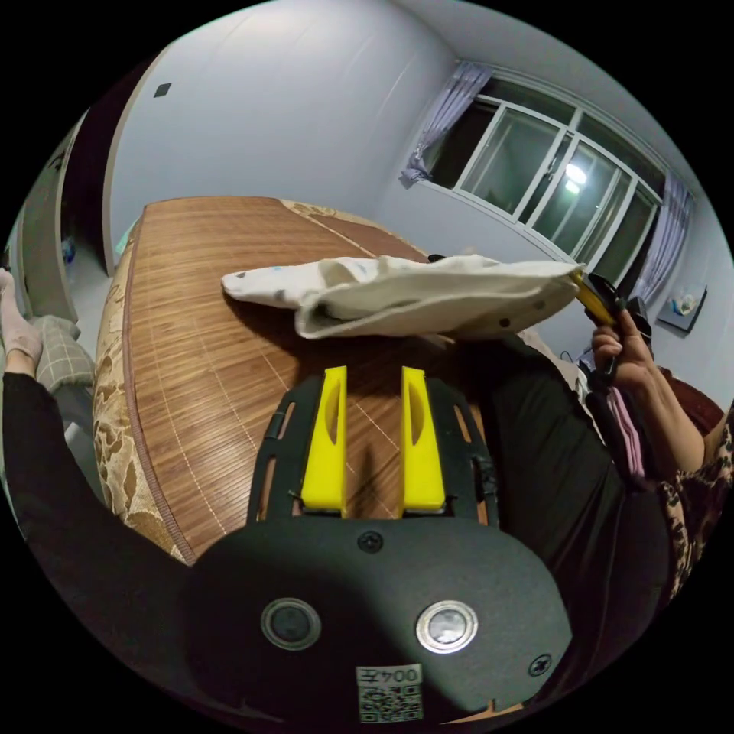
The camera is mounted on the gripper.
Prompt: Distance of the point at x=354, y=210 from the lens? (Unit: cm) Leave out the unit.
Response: 213.0

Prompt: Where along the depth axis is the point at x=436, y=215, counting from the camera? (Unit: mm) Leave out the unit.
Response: 2051

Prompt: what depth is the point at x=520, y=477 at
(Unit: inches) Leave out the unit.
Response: 10.8

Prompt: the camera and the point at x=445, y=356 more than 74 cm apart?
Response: Nope.

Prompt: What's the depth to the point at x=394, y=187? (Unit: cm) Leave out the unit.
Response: 215.6

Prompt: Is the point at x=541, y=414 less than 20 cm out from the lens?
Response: Nope.

